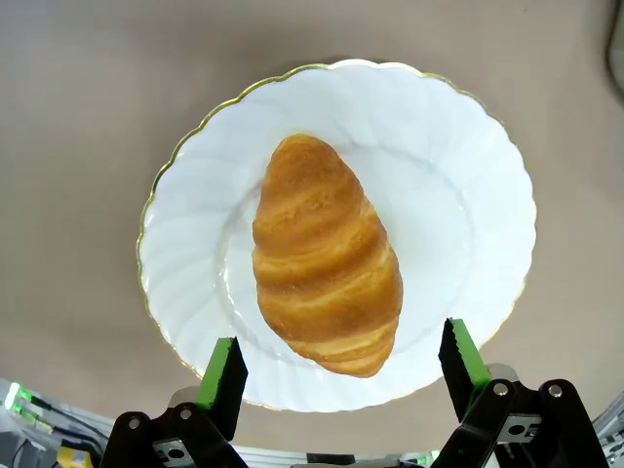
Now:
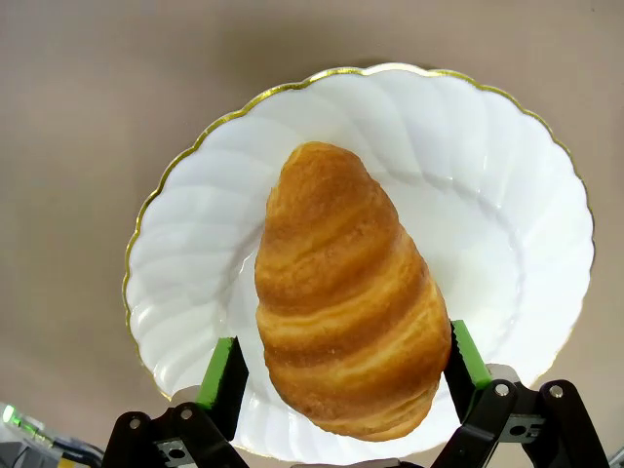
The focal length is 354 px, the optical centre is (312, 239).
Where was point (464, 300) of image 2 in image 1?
[422, 251]
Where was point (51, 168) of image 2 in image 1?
[73, 149]
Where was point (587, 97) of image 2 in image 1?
[523, 79]
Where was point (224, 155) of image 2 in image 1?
[223, 133]
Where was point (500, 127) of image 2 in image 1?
[441, 105]
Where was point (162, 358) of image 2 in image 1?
[168, 309]
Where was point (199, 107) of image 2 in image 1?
[202, 97]
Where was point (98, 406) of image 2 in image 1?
[105, 369]
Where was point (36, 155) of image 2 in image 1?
[60, 138]
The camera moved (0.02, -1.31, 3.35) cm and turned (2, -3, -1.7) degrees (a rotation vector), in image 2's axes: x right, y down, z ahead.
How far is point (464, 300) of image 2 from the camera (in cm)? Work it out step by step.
In image 1: (422, 251)
Lens distortion: too large to triangulate
Estimated depth ≈ 15.0 cm
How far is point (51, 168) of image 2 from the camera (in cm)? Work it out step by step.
In image 1: (73, 149)
Lens distortion: too large to triangulate
Estimated depth ≈ 11.8 cm
